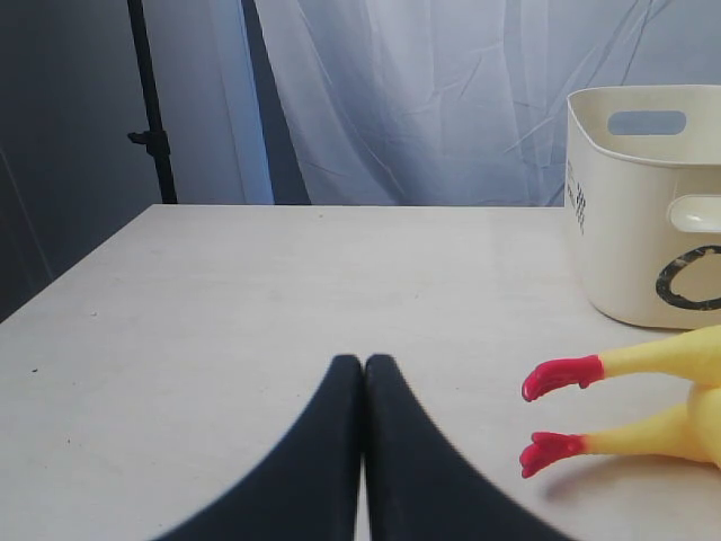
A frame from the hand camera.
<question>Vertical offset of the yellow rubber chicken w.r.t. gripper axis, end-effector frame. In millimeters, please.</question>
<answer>138 down</answer>
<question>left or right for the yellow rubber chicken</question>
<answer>right</answer>
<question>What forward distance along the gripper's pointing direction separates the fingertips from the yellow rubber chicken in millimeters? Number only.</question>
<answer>159</answer>
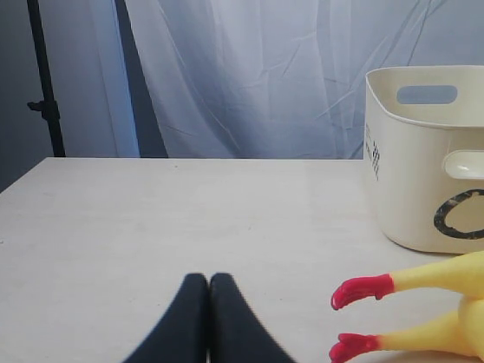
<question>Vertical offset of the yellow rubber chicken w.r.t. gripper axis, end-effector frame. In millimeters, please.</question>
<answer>138 down</answer>
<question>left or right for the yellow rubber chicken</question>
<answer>right</answer>
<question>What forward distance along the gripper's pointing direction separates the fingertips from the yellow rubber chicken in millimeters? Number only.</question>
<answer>159</answer>
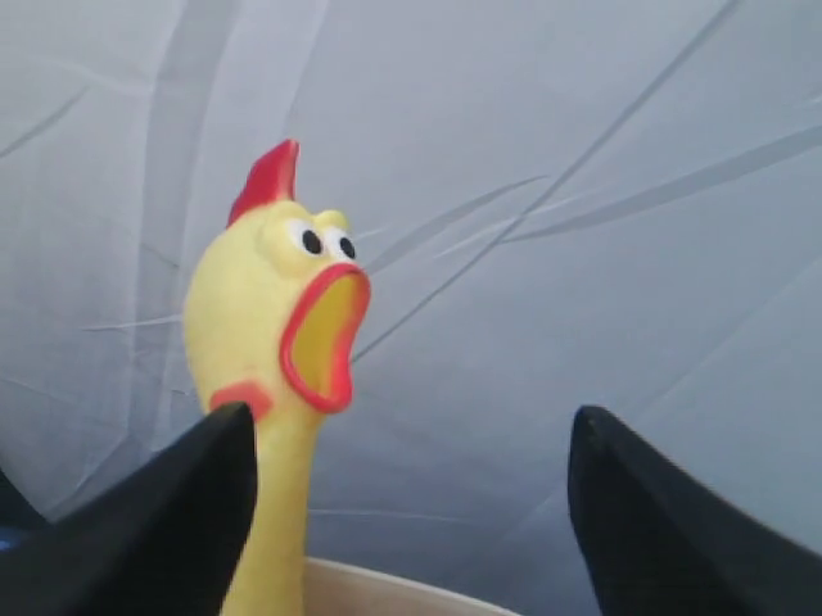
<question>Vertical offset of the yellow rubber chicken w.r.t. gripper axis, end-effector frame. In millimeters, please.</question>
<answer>16 up</answer>
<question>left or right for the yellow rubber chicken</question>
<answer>left</answer>
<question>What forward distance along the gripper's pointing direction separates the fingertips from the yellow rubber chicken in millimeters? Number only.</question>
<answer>34</answer>
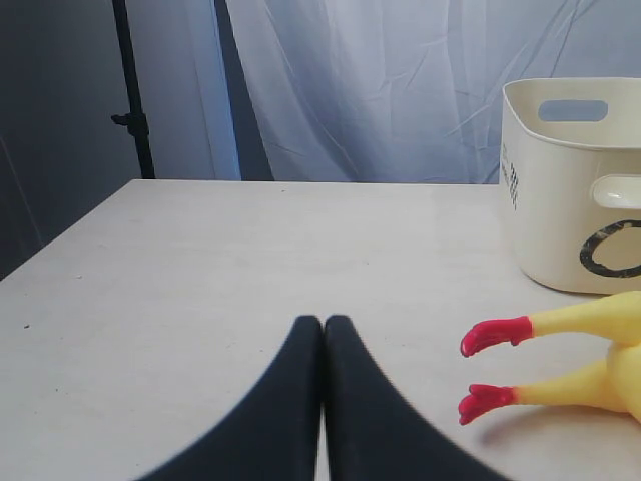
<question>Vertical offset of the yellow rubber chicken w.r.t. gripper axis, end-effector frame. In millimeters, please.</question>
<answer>137 down</answer>
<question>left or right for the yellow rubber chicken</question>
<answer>right</answer>
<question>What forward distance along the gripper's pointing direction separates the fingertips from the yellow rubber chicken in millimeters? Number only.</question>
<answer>158</answer>
